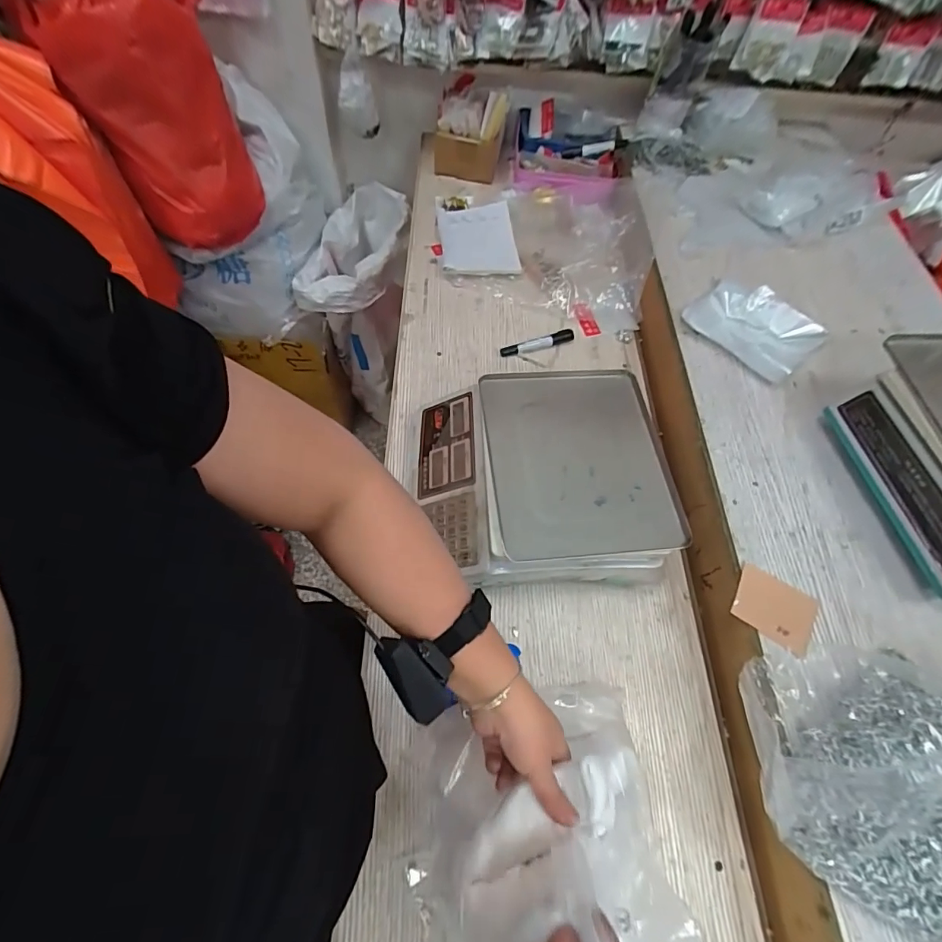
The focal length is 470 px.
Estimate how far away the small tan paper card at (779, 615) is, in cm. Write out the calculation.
Endpoints: (736, 589), (812, 631)
True span ≈ 10.0 cm
Span in pixels = √((812 − 736)² + (631 − 589)²) = 87 px
Distance from the camera = focal length × true span / span in pixels = 470 × 10.0 / 87 = 54.0 cm
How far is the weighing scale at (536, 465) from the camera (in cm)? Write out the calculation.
Endpoints: (416, 495), (678, 495)
True span ≈ 34.7 cm
Span in pixels = 678 − 416 = 262 px
Distance from the camera = focal length × true span / span in pixels = 470 × 34.7 / 262 = 62.2 cm
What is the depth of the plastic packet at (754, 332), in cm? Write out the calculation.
Endpoints: (704, 293), (802, 363)
True span ≈ 19.1 cm
Span in pixels = √((802 − 704)² + (363 − 293)²) = 120 px
Distance from the camera = focal length × true span / span in pixels = 470 × 19.1 / 120 = 74.8 cm
